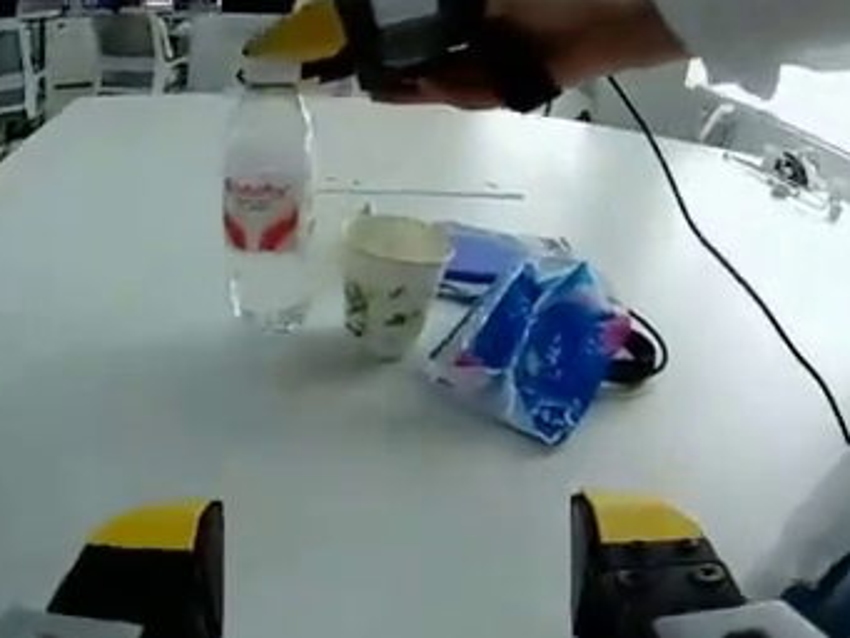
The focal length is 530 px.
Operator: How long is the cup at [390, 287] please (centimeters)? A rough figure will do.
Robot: 10 centimeters
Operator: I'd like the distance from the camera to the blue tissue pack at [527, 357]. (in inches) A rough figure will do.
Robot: 13 inches
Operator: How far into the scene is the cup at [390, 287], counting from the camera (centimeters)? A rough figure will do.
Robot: 32 centimeters
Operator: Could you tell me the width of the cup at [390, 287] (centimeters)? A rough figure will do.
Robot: 6 centimeters
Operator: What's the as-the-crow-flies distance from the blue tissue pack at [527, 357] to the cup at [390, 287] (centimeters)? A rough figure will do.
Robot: 10 centimeters
